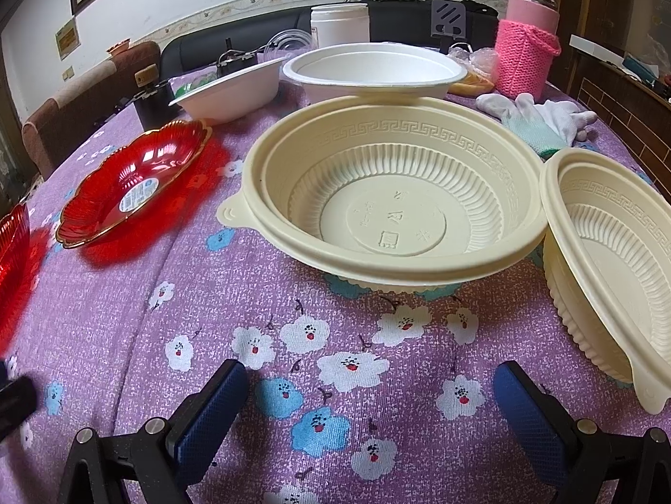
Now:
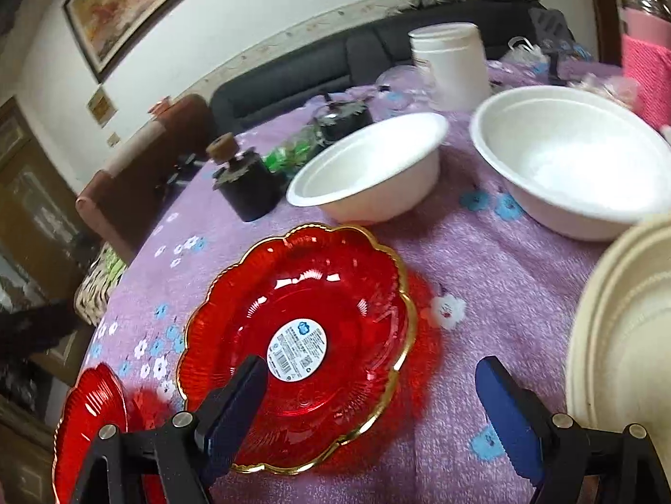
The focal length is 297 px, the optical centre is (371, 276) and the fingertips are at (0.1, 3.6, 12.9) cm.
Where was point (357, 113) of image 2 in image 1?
[244, 58]
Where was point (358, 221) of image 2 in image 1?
[205, 118]
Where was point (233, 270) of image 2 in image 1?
[121, 150]
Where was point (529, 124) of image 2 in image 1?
[349, 63]
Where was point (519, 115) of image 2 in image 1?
[345, 58]
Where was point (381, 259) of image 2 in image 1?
[203, 133]
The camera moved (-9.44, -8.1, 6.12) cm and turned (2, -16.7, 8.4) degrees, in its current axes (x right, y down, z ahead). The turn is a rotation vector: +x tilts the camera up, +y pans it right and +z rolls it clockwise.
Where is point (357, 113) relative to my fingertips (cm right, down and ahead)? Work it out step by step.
In image 1: (244, 58)
Lens distortion: too large to triangulate
Estimated depth ≈ 25.9 cm
Right of the camera ≈ -1.3 cm
Down from the camera ≈ -15.9 cm
Offset = (right, down, depth) - fingertips = (-1.3, -15.9, 25.9) - (0.1, 3.6, 12.9) = (-1.4, -19.5, 13.0) cm
If I closed now, would that point be between the fingertips? no
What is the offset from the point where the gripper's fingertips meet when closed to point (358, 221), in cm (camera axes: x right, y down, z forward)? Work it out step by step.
In image 1: (205, 118)
Lens distortion: too large to triangulate
Estimated depth ≈ 19.2 cm
Right of the camera = (x - centre x) * depth / focal length = (358 - 371) * 19.2 / 297 = -0.8 cm
Down from the camera = (y - centre y) * depth / focal length = (221 - 276) * 19.2 / 297 = -3.6 cm
Offset = (right, down, depth) - fingertips = (-0.8, -3.6, 19.2) - (0.1, 3.6, 12.9) = (-0.9, -7.2, 6.3) cm
If I closed now, would that point be between the fingertips? no
